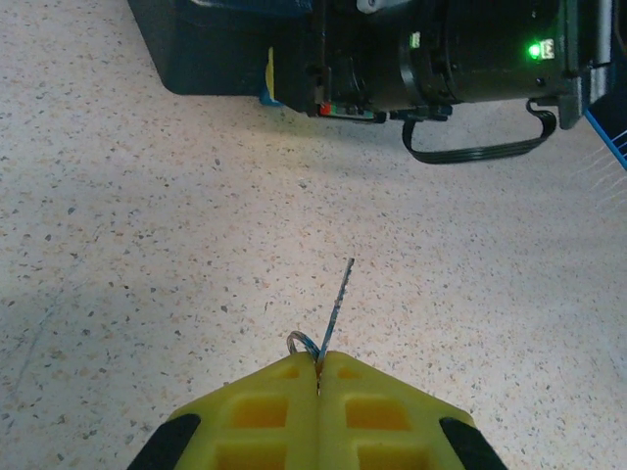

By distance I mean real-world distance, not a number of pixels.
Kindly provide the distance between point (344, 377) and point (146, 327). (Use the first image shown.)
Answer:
14.3 centimetres
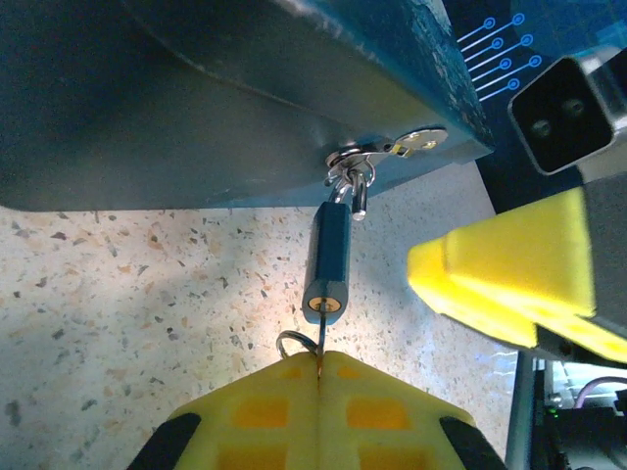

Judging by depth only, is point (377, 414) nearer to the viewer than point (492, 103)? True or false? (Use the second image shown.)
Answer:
True
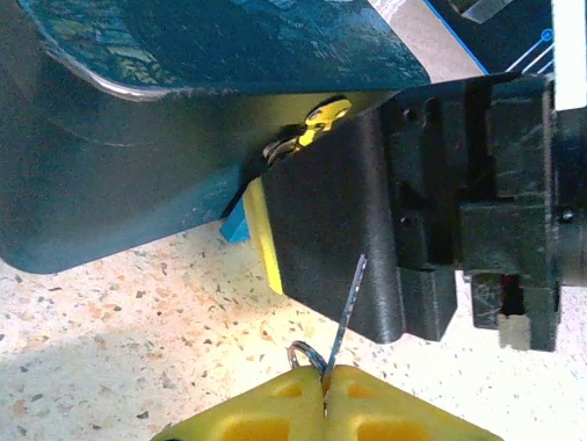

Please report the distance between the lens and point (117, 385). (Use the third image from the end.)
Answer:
17.2 centimetres
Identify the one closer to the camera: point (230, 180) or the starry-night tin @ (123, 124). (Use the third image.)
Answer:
The starry-night tin @ (123, 124)
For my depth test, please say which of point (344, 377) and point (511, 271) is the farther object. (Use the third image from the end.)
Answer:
Point (511, 271)
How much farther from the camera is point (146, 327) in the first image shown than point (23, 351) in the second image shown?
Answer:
11.7 centimetres
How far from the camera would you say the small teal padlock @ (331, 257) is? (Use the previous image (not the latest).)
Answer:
9.1 centimetres
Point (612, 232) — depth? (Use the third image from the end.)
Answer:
49.0 centimetres
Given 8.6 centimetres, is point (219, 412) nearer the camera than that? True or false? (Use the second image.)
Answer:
True
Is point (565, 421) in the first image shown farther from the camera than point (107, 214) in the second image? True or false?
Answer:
True
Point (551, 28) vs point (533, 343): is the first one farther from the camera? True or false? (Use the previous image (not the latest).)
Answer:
True
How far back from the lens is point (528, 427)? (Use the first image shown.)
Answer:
26.6 centimetres
